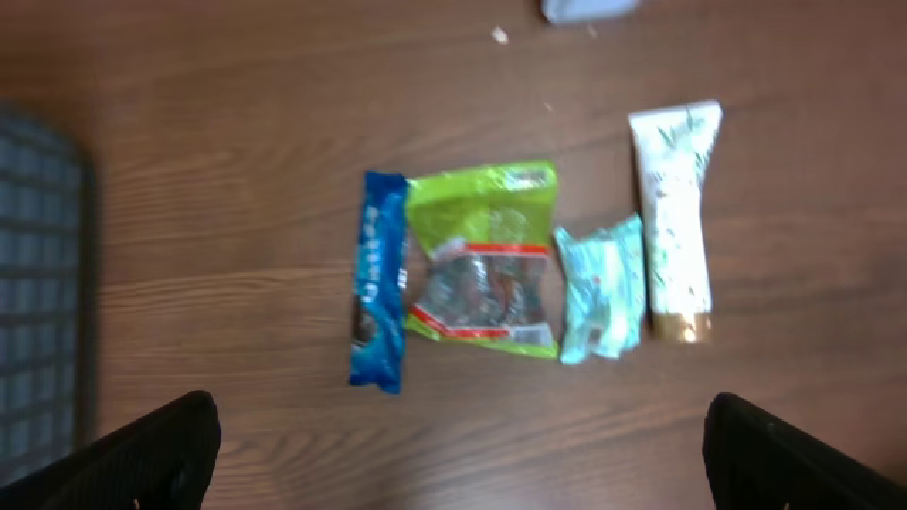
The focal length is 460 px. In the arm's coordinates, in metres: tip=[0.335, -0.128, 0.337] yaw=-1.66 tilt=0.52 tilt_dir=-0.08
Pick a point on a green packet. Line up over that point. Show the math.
Green packet: pixel (479, 207)
Going straight down, the gripper lands at: (455, 318)
Gap right in the image ≈ 0.020 m
Gap up in the image ≈ 0.098 m
Image right, in the arm's axes = (cos(yaw), sin(yaw)) = (cos(-1.66), sin(-1.66)) = (-0.089, -0.996)
Image up, in the arm's axes = (-sin(yaw), cos(yaw)) = (0.996, -0.089)
Move = gap right × image right + gap up × image up = 0.020 × (-0.089, -0.996) + 0.098 × (0.996, -0.089) = (0.096, -0.029) m
Target = tip + move = (0.335, -0.128) + (0.096, -0.029) = (0.431, -0.157) m
Length of the move = √(0.096² + (-0.029)²) = 0.100 m
Lined up before the move (within 0.02 m)? 0.100 ≥ 0.02, so no
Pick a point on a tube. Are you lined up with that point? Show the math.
Tube: pixel (675, 132)
Going straight down, the gripper lands at: (455, 318)
Gap right in the image ≈ 0.198 m
Gap up in the image ≈ 0.169 m
Image right, in the arm's axes = (cos(yaw), sin(yaw)) = (cos(-1.66), sin(-1.66)) = (-0.089, -0.996)
Image up, in the arm's axes = (-sin(yaw), cos(yaw)) = (0.996, -0.089)
Move = gap right × image right + gap up × image up = 0.198 × (-0.089, -0.996) + 0.169 × (0.996, -0.089) = (0.151, -0.212) m
Target = tip + move = (0.335, -0.128) + (0.151, -0.212) = (0.486, -0.340) m
Length of the move = √(0.151² + (-0.212)²) = 0.260 m
Lined up (within 0.02 m)? 0.260 ≥ 0.02, so no
